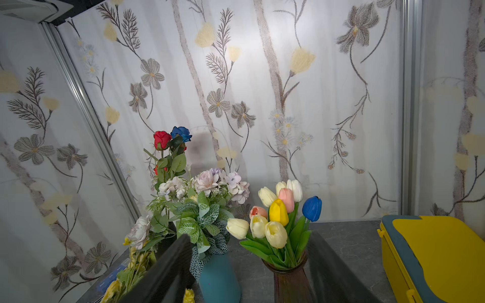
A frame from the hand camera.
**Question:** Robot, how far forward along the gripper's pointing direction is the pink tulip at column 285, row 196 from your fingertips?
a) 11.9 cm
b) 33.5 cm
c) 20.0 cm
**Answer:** c

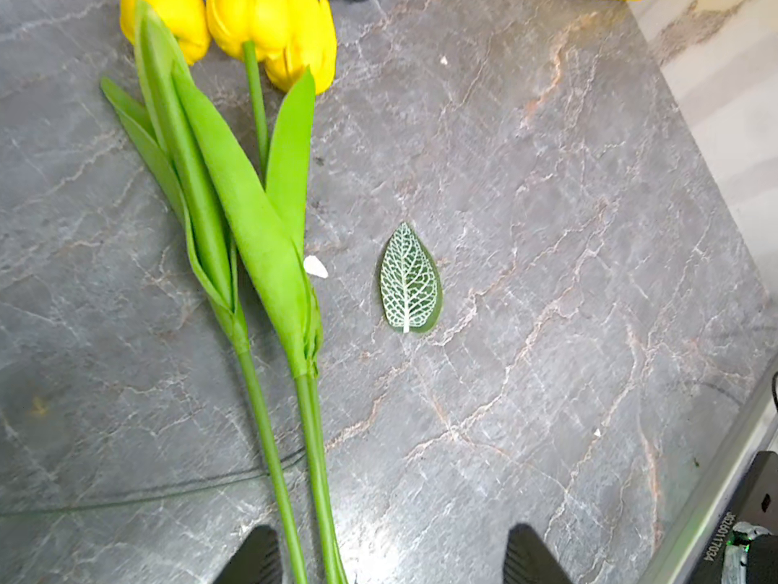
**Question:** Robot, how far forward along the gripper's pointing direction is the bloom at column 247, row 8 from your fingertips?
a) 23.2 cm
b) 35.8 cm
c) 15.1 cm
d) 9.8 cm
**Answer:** c

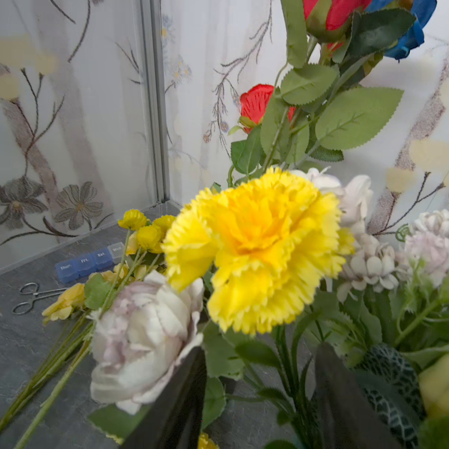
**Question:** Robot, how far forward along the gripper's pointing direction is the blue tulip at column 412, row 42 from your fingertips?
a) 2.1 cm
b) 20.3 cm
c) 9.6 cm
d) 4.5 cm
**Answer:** b

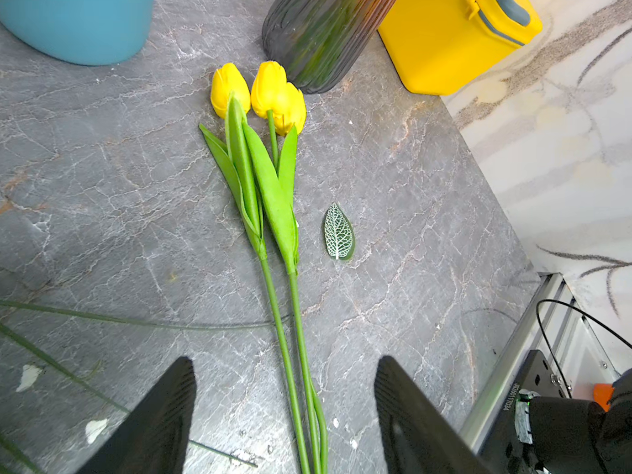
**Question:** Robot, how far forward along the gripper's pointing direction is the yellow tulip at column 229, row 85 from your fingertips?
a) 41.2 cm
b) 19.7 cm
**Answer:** b

